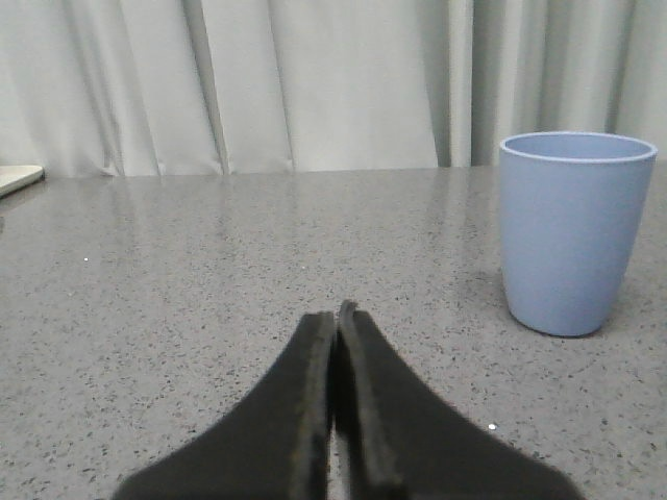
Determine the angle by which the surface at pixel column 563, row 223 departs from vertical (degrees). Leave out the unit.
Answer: 10
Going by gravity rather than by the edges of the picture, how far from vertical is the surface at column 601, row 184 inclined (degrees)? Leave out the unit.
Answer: 8
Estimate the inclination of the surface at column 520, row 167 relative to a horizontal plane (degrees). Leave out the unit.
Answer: 83
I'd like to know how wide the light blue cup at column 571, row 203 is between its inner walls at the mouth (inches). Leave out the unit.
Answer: 3.0
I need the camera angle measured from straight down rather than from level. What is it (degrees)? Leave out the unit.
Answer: 68
